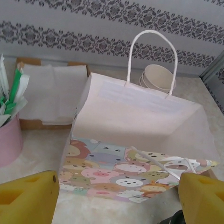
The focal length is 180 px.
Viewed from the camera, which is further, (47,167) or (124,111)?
(47,167)

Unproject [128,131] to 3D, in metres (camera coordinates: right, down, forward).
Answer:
(0.033, 0.040, 0.368)

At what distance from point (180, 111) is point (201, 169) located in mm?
110

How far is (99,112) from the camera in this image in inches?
13.02

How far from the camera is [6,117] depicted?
0.27m

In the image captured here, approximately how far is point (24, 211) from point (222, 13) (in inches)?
32.78

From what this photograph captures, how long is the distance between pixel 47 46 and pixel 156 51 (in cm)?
41.6

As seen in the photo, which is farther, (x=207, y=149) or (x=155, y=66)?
(x=155, y=66)

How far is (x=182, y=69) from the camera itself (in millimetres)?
872

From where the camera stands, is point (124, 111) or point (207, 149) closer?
point (207, 149)

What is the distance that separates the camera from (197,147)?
297 millimetres

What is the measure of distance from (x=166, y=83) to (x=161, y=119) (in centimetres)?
17.0

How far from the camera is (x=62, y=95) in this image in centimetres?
51.3

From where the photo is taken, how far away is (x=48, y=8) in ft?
1.71

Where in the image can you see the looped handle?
(148, 31)

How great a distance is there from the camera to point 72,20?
565mm

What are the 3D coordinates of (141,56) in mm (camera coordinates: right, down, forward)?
(124, -226, 749)

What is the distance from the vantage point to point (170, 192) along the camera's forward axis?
0.50 m
